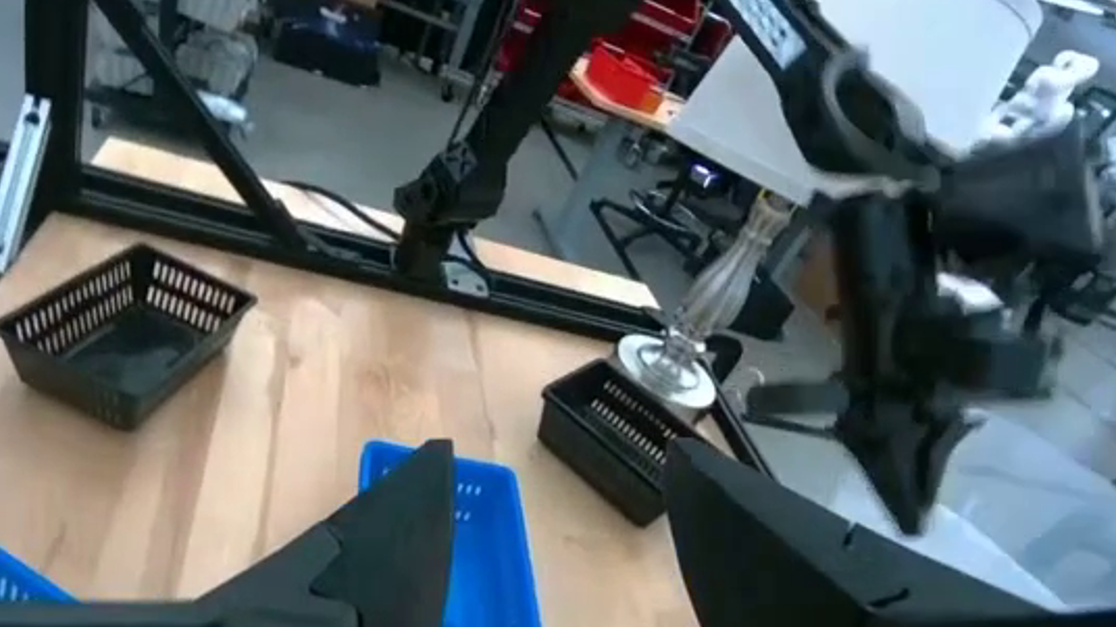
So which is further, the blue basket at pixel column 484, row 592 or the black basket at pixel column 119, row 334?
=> Probably the black basket.
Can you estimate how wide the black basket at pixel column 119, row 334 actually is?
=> Probably around 15.3 centimetres.
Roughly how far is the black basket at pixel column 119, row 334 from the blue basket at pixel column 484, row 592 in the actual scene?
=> Straight line: 35.5 centimetres.
